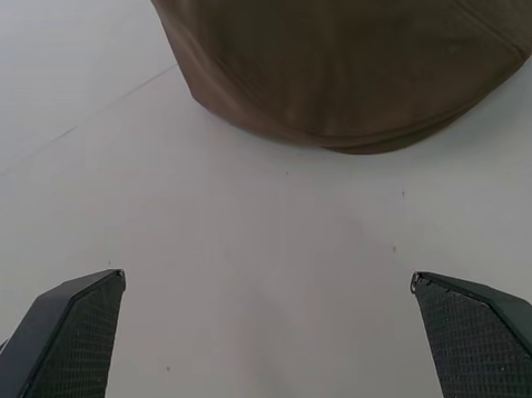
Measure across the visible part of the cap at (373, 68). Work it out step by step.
True size ≈ 18.2 cm
Edges: (179, 68), (519, 68)
Size in the image = 519 - 179 = 340 px
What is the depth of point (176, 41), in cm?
25.6
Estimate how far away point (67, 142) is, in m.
0.329
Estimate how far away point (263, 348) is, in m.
0.184
